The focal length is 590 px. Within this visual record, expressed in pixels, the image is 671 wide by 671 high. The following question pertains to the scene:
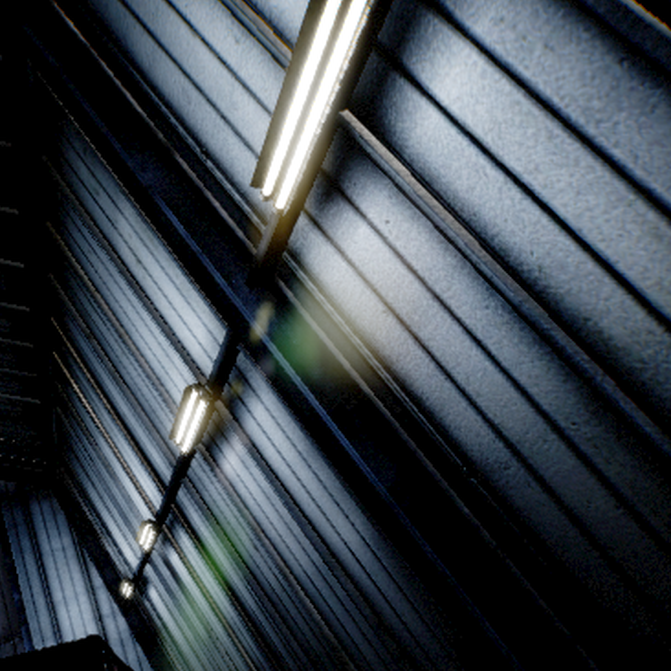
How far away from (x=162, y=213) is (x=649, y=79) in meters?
4.03

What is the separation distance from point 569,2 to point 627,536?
3104 mm

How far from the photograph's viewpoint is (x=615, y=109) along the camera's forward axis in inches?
125

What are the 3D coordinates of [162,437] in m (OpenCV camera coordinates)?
(-3.08, 1.81, 9.86)

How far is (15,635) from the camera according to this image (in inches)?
620

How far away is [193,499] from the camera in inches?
377

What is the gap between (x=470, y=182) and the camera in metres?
3.87

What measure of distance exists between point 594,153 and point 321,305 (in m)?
2.58

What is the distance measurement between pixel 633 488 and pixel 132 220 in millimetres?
6236

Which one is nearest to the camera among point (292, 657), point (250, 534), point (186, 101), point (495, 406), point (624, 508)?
point (624, 508)

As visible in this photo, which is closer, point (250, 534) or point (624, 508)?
point (624, 508)

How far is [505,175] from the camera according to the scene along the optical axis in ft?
12.1

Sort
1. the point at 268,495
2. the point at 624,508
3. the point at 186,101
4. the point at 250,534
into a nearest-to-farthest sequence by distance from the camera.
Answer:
the point at 624,508, the point at 186,101, the point at 268,495, the point at 250,534

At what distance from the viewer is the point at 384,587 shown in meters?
6.39

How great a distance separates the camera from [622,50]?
3076 millimetres

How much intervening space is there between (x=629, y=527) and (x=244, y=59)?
174 inches

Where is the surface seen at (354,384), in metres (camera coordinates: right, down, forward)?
(0.13, 0.45, 5.30)

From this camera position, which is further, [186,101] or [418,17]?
[186,101]

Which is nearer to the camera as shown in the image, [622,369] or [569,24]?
[569,24]

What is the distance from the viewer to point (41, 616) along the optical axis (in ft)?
54.7

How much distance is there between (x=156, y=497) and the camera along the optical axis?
11.6m

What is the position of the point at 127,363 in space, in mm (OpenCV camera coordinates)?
(-3641, 511, 9729)

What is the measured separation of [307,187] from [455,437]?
2.30 metres
